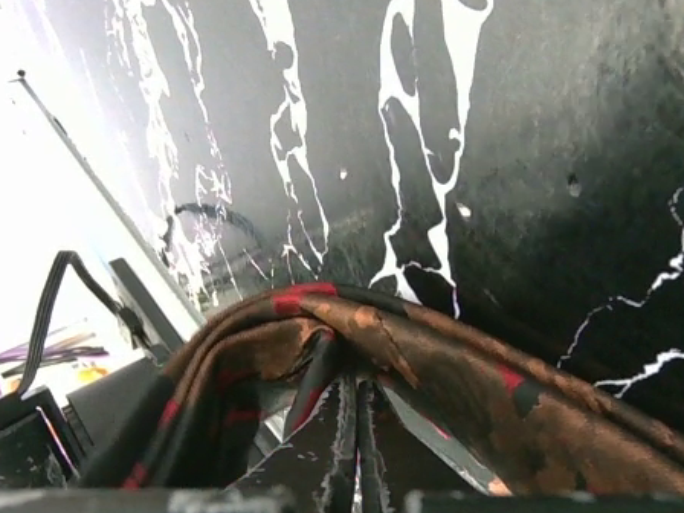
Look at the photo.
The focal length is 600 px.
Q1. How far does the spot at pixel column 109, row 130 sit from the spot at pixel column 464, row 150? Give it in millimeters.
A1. 243 mm.

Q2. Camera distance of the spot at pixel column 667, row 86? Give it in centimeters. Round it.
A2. 8 cm.

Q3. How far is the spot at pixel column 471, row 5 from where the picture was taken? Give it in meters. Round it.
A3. 0.10 m.

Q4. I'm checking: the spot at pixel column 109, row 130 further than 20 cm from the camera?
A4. Yes.

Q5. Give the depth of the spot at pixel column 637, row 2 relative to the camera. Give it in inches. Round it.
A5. 3 in.

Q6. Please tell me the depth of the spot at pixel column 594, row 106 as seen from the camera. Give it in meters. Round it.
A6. 0.08 m.

